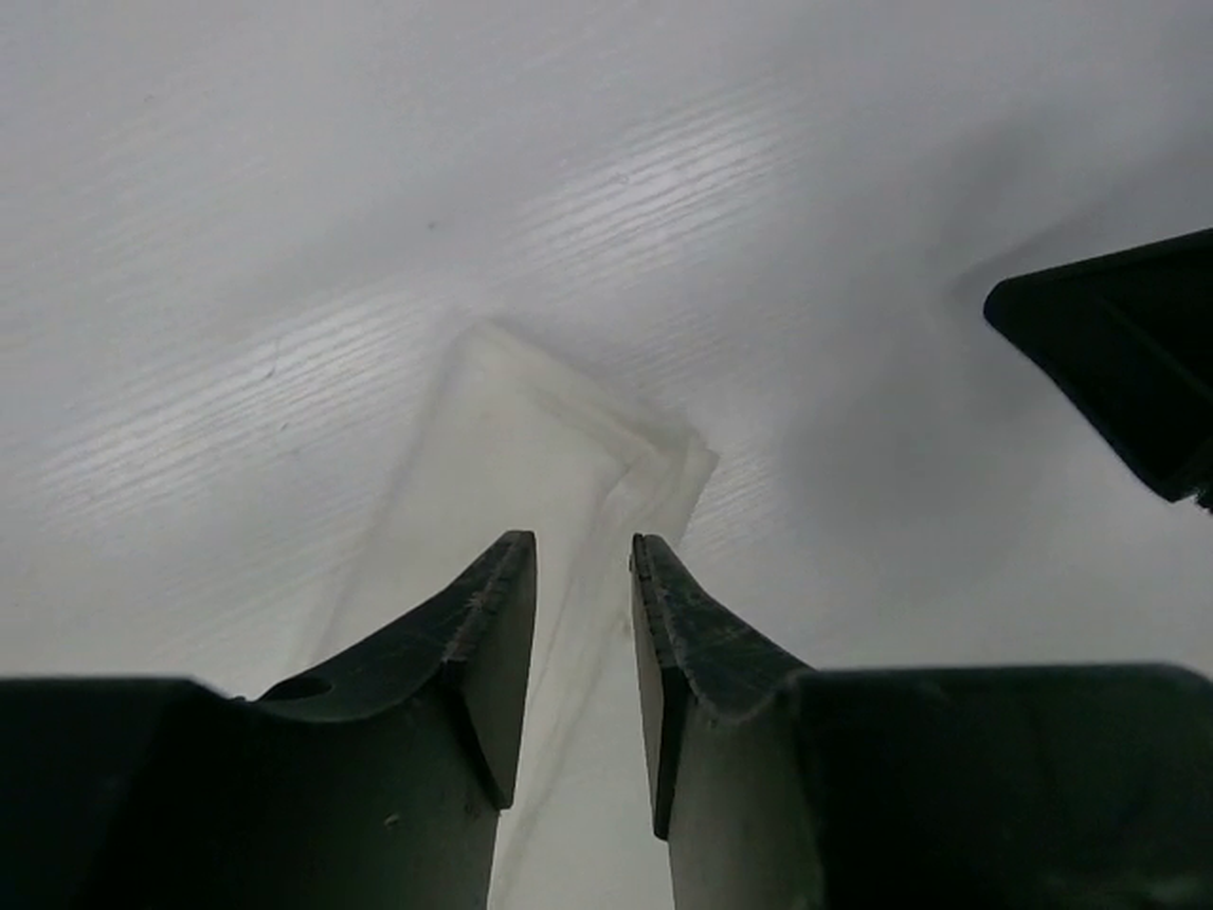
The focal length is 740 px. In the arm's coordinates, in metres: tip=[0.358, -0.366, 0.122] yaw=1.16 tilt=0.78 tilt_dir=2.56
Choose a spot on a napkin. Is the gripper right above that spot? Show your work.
Napkin: pixel (552, 446)
Going straight down, the gripper lands at: (542, 474)
Error right in the picture ≈ 0.004 m
Error up in the picture ≈ 0.009 m
Picture right, in the arm's axes = (cos(yaw), sin(yaw)) = (cos(1.16), sin(1.16)) = (0.399, 0.917)
Picture up, in the arm's axes = (-sin(yaw), cos(yaw)) = (-0.917, 0.399)
Move = error right · picture right + error up · picture up = 0.004 · (0.399, 0.917) + 0.009 · (-0.917, 0.399) = (-0.007, 0.007) m
Target = tip + move = (0.358, -0.366) + (-0.007, 0.007) = (0.351, -0.359) m
Length of the move = √((-0.007)² + 0.007²) = 0.010 m
Lined up (within 0.02 m)? 0.010 < 0.02, so yes
